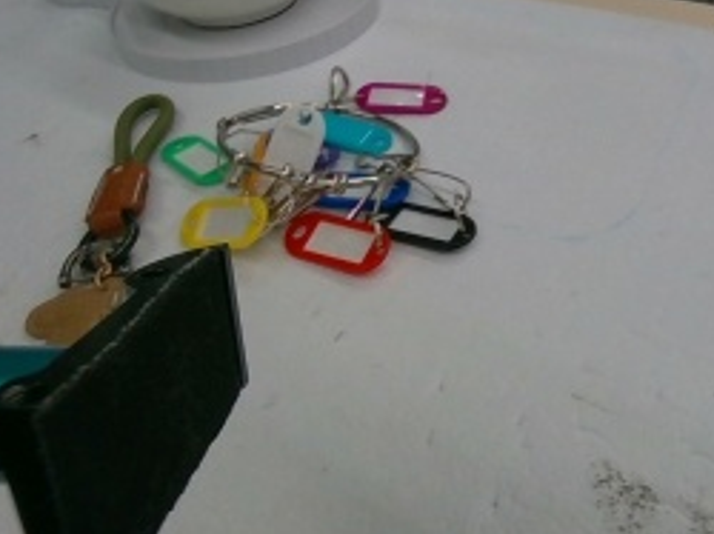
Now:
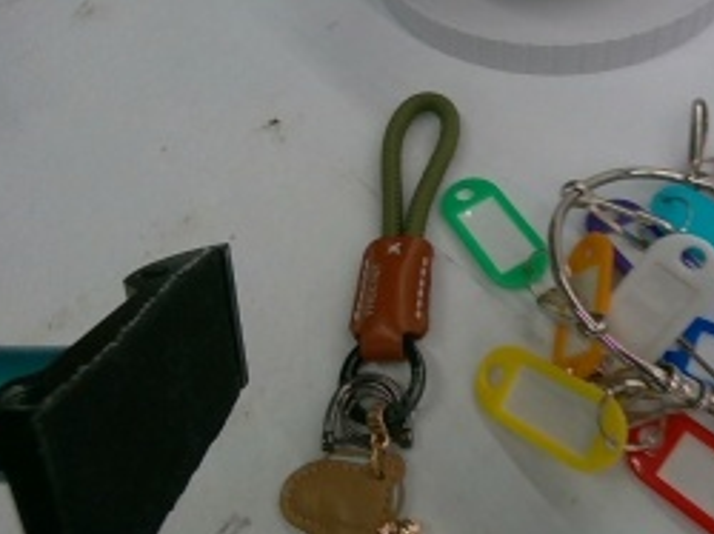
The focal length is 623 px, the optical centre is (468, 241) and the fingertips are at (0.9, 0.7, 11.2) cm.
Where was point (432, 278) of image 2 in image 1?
[150, 186]
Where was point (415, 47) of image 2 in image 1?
[148, 81]
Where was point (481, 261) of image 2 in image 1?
[188, 174]
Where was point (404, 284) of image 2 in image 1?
[125, 185]
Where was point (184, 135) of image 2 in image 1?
out of view
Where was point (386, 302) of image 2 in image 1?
[111, 197]
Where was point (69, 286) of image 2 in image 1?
out of view
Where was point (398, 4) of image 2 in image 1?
[131, 55]
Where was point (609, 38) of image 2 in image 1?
[278, 46]
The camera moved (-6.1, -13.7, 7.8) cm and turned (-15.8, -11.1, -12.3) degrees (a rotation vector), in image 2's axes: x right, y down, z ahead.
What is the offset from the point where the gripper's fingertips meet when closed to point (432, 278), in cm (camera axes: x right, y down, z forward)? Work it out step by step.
Match in image 1: (150, 186)
Lens distortion: small
With the camera's turn undone = (150, 186) rotated by (15.8, 11.1, 12.3) degrees = (309, -40)
Parallax in y = -40 − 278 = -318 px
Pixels from centre = -40 − 241 = -281 px
Depth = (focal length × move down − pixels from centre × move ahead) / parallax = (623 × (-13.7) − (-281) × 7.8) / (-318) = (-8535.1 − (-2191.8)) / (-318) = -6343.3 / (-318) = 19.9 cm
Right of the camera = (x − centre x) × depth / focal length = (432 − 468) × 19.9 / 623 = -1.1 cm
Down from the camera = (y − centre y) × depth / focal length = (278 − 241) × 19.9 / 623 = 1.2 cm
Offset = (right, down, depth) − fingertips = (-1.1, 1.2, 19.9) − (0.9, 0.7, 11.2) = (-2.0, 0.5, 8.7) cm
Is that point where the fingertips would close? no
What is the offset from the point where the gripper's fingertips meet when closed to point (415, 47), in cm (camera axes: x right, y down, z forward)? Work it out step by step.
Match in image 1: (148, 81)
Lens distortion: small
With the camera's turn undone = (148, 81) rotated by (15.8, 11.1, 12.3) degrees = (319, -158)
Parallax in y = -158 − 47 = -205 px
Pixels from centre = -158 − 241 = -399 px
Depth = (focal length × move down − pixels from centre × move ahead) / parallax = (623 × (-13.7) − (-399) × 7.8) / (-205) = (-8535.1 − (-3112.2)) / (-205) = -5422.9 / (-205) = 26.5 cm
Right of the camera = (x − centre x) × depth / focal length = (415 − 468) × 26.5 / 623 = -2.3 cm
Down from the camera = (y − centre y) × depth / focal length = (47 − 241) × 26.5 / 623 = -8.3 cm
Offset = (right, down, depth) − fingertips = (-2.3, -8.3, 26.5) − (0.9, 0.7, 11.2) = (-3.2, -9.0, 15.3) cm
Is that point where the fingertips would close? no
